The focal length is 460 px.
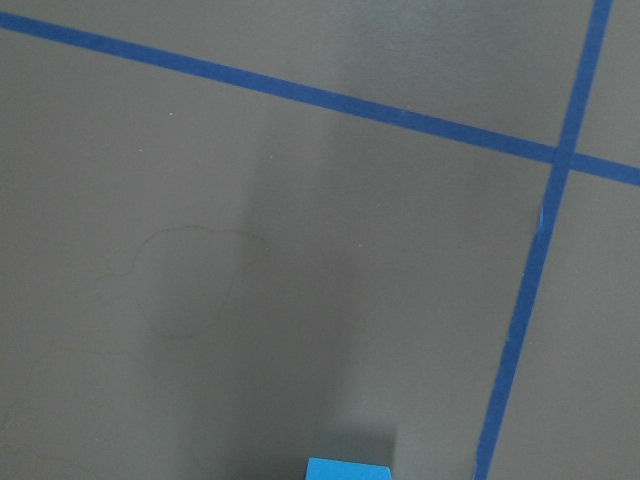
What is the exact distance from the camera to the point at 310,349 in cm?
27.6

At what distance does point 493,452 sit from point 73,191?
0.972 feet

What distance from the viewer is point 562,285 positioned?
0.878 ft

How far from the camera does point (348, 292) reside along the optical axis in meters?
0.274

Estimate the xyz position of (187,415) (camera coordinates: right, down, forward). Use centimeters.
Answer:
(-8.1, 10.8, 28.0)

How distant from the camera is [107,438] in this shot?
28.3cm

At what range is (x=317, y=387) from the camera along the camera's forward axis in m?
0.276

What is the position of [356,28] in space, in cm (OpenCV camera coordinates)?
(2.1, -12.4, 27.1)

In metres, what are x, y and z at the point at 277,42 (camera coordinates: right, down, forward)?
(-0.025, -0.116, 0.274)

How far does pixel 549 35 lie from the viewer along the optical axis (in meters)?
0.266

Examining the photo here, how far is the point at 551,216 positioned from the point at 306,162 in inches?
5.75

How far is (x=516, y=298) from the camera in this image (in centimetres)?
26.9

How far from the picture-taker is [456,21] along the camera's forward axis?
26.8cm

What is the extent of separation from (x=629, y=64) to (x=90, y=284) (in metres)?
0.344

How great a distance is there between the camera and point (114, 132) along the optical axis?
0.280 metres

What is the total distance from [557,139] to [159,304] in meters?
0.254

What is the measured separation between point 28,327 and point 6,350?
0.020 meters

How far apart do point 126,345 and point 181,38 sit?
189mm
